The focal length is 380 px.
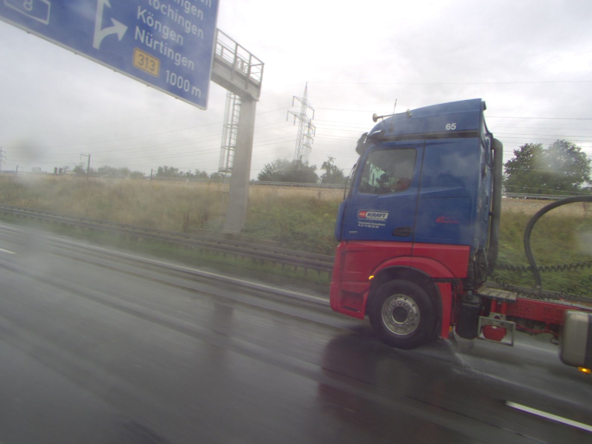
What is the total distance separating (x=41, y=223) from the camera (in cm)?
2393

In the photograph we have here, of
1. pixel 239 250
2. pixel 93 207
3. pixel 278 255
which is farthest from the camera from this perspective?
pixel 93 207

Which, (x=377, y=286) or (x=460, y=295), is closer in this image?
(x=460, y=295)

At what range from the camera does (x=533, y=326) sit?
5292mm

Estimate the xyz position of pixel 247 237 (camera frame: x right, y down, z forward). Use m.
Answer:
(-2.29, 0.71, 17.85)

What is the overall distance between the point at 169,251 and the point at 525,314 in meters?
15.0

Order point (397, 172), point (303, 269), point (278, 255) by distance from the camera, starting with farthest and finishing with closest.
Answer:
point (278, 255)
point (303, 269)
point (397, 172)

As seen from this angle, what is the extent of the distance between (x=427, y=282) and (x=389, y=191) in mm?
1613

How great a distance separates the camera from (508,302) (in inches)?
199

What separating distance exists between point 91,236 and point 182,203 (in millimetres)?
6847

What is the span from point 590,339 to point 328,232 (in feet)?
43.1

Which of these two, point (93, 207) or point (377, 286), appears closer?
point (377, 286)

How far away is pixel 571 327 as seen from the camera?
5265mm

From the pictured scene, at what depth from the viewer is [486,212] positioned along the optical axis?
206 inches

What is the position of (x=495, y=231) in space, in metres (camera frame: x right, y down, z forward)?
(2.73, 0.12, 5.14)

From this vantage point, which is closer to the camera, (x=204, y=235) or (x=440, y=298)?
(x=440, y=298)

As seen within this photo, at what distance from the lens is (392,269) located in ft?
19.3

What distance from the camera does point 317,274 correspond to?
13.9 m

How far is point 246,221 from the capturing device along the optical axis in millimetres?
18743

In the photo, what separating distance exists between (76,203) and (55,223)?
8670 millimetres

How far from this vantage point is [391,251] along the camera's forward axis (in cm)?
597

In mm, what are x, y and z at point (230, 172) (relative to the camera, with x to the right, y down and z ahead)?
(-3394, -2457, 19635)

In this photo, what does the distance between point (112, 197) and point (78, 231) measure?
9518 mm
